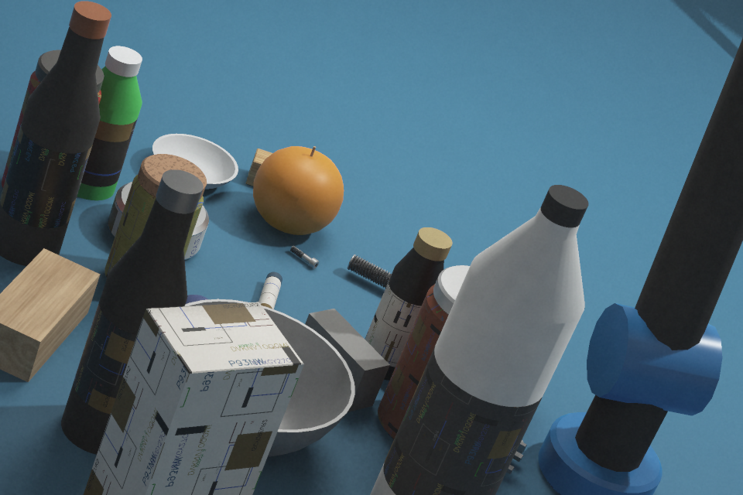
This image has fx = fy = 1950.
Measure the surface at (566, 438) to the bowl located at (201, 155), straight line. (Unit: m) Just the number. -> 0.47
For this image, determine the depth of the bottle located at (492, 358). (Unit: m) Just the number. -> 1.39
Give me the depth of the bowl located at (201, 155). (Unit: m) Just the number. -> 1.86
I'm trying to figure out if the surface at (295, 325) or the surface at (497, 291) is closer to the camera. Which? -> surface at (497, 291)
